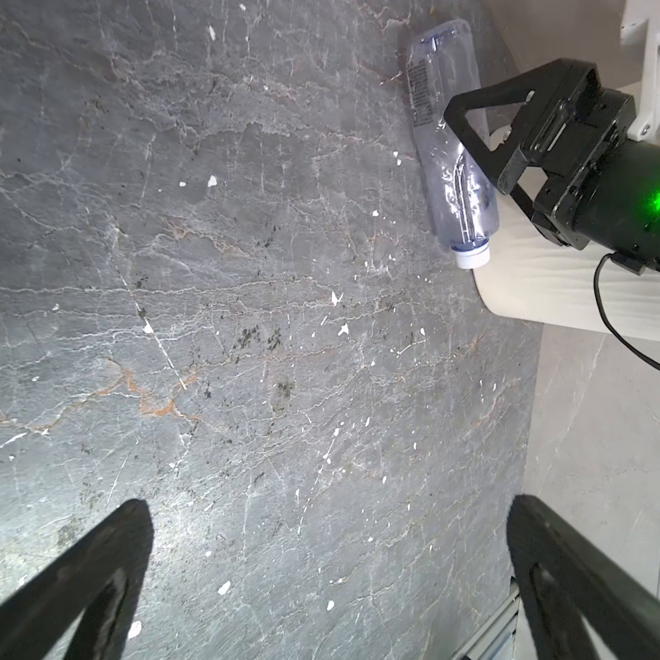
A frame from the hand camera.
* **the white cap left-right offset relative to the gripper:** 14cm right
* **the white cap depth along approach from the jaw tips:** 28cm
